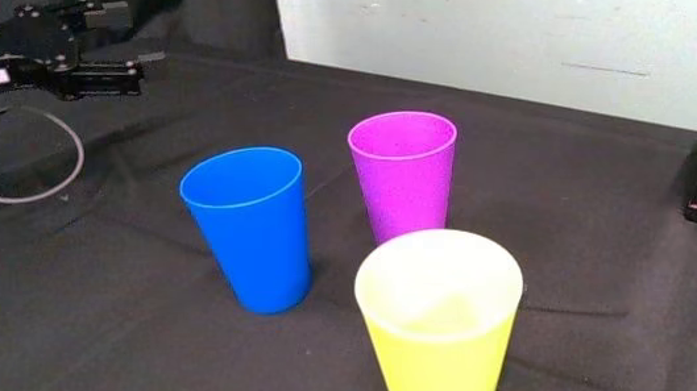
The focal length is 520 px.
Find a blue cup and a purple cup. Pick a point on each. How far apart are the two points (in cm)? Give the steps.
Blue cup: at (248, 248), depth: about 27.1 cm
Purple cup: at (415, 195), depth: about 29.6 cm
Offset in the image plane: about 9.3 cm
Depth offset = 29.6 - 27.1 = 2.5 cm
Straight-line distance = sqrt(offset in the image plane^2 + depth offset^2) = sqrt(9.3^2 + 2.5^2) = 9.6 cm
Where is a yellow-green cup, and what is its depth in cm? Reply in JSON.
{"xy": [438, 291], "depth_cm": 23.4}
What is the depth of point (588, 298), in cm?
30.5
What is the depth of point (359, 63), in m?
0.98
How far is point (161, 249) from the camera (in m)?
0.37
